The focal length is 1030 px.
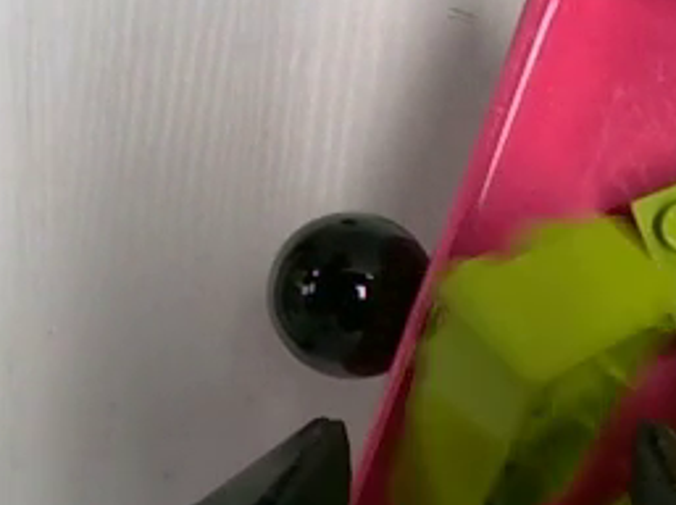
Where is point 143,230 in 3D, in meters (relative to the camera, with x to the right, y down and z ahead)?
(-0.049, -0.005, 0.284)

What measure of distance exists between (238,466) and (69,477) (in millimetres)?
45

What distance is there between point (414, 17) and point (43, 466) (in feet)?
0.506

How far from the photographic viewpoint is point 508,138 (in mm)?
195

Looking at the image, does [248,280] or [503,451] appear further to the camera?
[248,280]

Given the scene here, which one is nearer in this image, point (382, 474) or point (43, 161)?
point (382, 474)

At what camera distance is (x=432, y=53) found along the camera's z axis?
27.4cm

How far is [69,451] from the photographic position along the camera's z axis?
288 millimetres

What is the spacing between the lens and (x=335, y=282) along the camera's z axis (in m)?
0.180

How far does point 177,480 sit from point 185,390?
0.96 inches

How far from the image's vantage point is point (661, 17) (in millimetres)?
190

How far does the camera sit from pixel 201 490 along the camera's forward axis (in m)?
0.285

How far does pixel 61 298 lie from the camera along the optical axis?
0.941 ft

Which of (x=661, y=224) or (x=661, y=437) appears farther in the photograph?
(x=661, y=224)

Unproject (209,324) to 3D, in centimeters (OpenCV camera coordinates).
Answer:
(-3.3, 2.0, 28.3)

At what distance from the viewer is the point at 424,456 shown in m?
0.180

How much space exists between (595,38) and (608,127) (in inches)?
0.67

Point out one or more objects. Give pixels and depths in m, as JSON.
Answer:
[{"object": "blurred yellow-green lego", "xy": [511, 372], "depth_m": 0.160}, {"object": "drawer", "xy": [598, 77], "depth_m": 0.195}]
